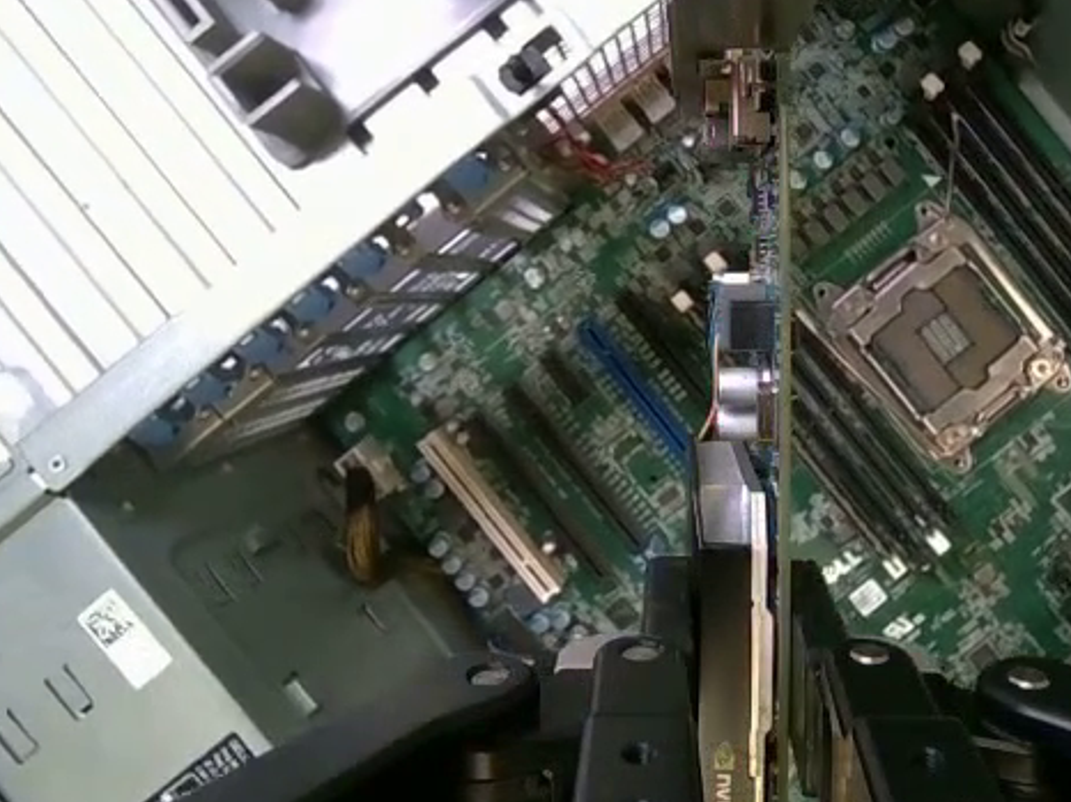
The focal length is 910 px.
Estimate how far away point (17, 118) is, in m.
0.411
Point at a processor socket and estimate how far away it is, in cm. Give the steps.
Location: (936, 332)
Edges: (888, 262), (999, 417)
Apparent size = √((999 - 888)² + (417 - 262)²) = 191 px
True size ≈ 8.1 cm
Distance = focal length · true size / apparent size = 910 · 8.1 / 191 = 38.6 cm
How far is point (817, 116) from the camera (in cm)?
38.6
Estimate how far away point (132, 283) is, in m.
0.410
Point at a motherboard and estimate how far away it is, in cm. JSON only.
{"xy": [1028, 435], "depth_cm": 38.7}
